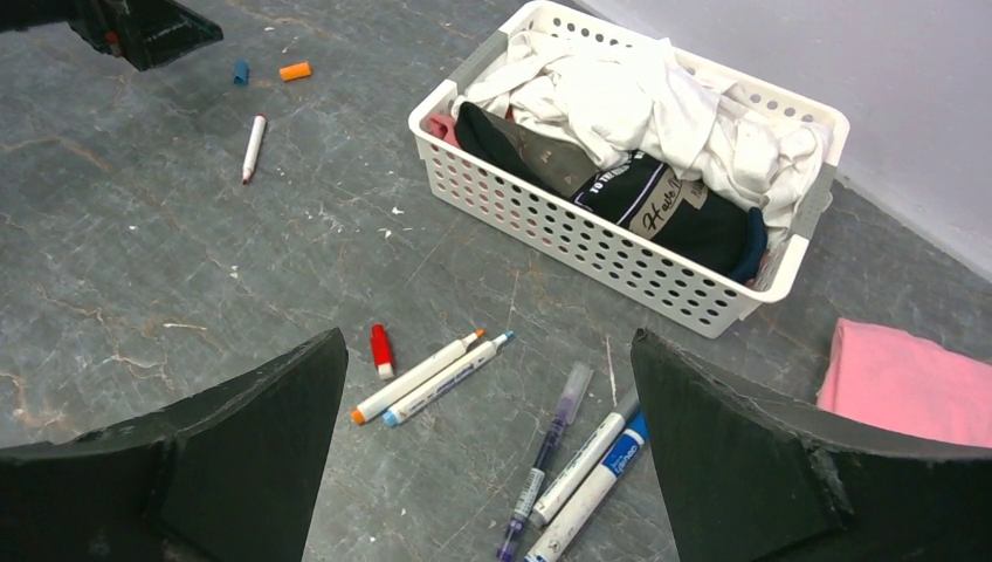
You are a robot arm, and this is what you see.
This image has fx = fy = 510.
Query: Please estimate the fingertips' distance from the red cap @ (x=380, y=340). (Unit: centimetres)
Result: Roughly 23.6 centimetres.
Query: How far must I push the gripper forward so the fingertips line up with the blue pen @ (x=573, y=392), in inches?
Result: 3.3 inches.
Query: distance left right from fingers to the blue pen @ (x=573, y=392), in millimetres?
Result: Just about 58 millimetres to the right.
